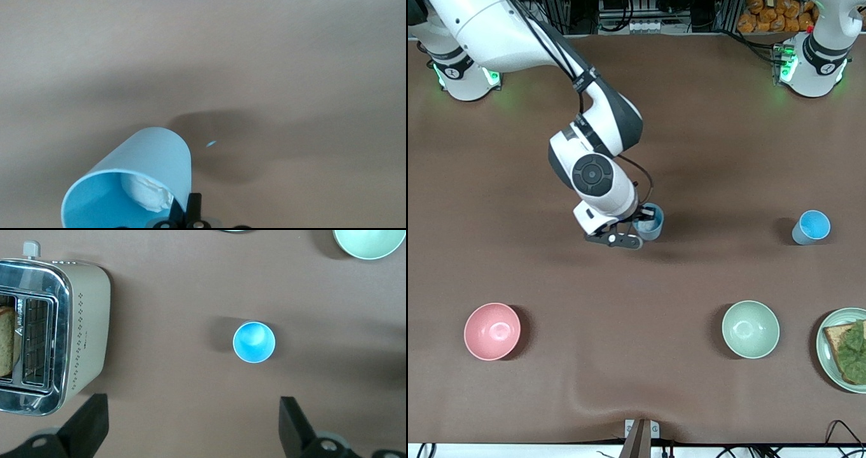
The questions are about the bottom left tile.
For the fingers to line up with the cup @ (252, 341), the hand should shift ninety-four millimetres to the right.
Only counting the approach direction, the cup @ (252, 341) is forward of the fingertip plane by four hundred thirty-three millimetres.
